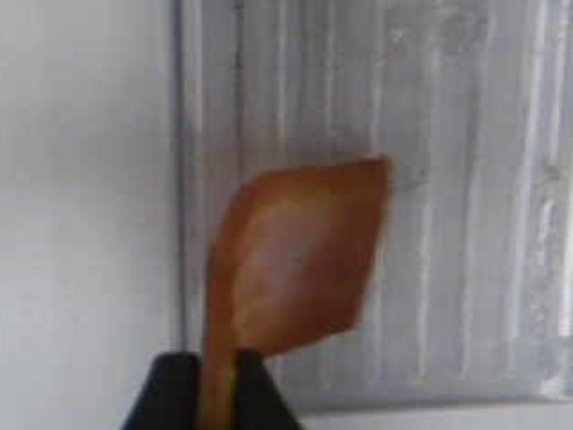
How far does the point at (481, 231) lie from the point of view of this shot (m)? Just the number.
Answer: 0.218
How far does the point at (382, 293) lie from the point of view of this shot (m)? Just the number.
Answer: 0.218
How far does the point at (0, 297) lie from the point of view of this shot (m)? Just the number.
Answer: 0.202
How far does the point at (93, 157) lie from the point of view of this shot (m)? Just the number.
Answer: 0.197
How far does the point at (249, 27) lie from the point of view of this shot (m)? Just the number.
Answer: 0.196
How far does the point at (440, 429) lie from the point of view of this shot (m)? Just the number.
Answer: 0.231
